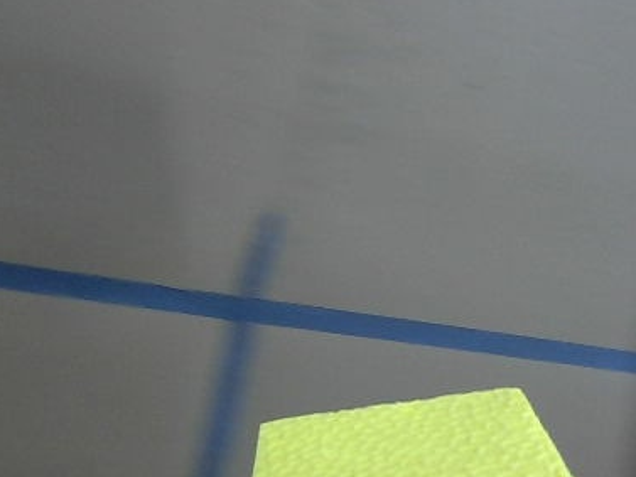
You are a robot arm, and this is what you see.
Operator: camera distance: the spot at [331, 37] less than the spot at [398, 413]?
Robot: nope
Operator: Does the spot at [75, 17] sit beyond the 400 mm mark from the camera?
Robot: nope
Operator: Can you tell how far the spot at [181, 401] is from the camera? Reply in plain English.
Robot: Roughly 306 mm from the viewpoint.
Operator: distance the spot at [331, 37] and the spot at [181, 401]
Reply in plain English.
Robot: Somewhere around 154 mm.
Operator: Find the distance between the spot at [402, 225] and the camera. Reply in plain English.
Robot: I'd say 322 mm.
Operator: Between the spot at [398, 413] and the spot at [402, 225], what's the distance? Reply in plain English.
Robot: Roughly 179 mm.
